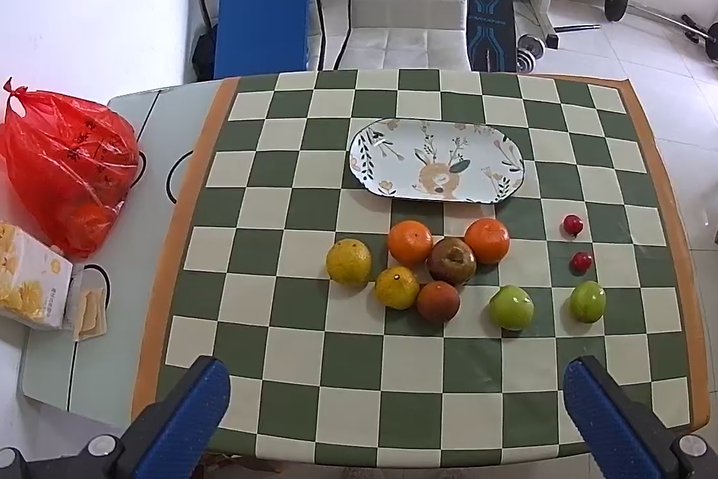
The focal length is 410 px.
Operator: If the hand sits mid-frame, which side of it, right or left, has less room to spare because of the red plastic bag near 71,155?
Robot: Left.
Operator: For the red plastic bag near 71,155 to come early in a sideways sweep across the picture, which side should the sweep start on, right or left?
Robot: Left.
Operator: Which is more likely to get stuck when fed through a small hole, the oval plate near 403,158 or the yellow fruit near 348,263?
Robot: The oval plate.
Operator: Would a sleeve tailored to the yellow fruit near 348,263 be too loose on the oval plate near 403,158?
Robot: No.
